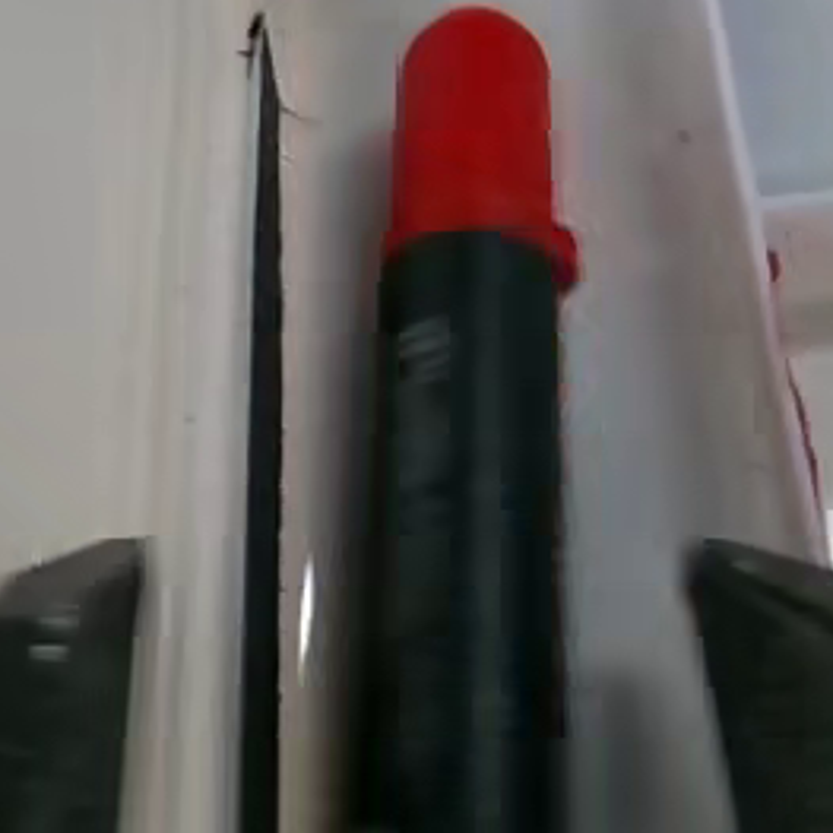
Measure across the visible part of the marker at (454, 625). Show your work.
True size ≈ 1.6 cm
Endpoints: (363, 624), (562, 627)
Size in pixels = sqrt((562 - 363)^2 + (627 - 624)^2) = 199 px
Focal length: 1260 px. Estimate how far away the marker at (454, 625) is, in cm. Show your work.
Depth = focal length * true size / size in pixels = 1260 * 1.6 / 199 = 10.1 cm
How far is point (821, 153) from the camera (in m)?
0.13
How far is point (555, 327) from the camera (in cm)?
11.2
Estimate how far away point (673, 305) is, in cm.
12.4
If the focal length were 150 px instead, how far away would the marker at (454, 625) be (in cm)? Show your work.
Depth = focal length * true size / size in pixels = 150 * 1.6 / 199 = 1.2 cm
